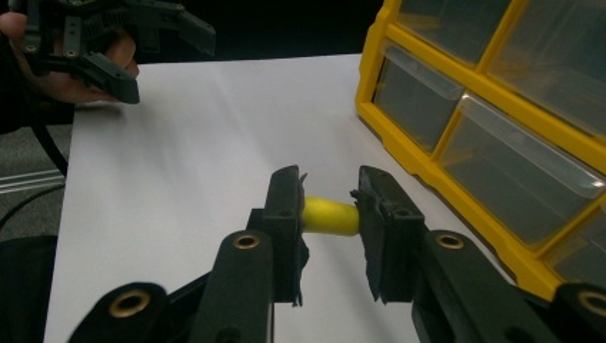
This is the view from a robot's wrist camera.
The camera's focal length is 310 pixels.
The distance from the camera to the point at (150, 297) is 5.6 cm.
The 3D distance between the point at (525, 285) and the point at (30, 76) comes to 47.7 cm.
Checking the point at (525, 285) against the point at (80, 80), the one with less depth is the point at (525, 285).
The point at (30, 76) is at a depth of 30.0 cm.
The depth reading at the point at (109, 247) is 23.3 cm.
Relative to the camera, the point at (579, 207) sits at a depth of 20.6 cm.
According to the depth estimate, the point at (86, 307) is 20.1 cm from the camera.
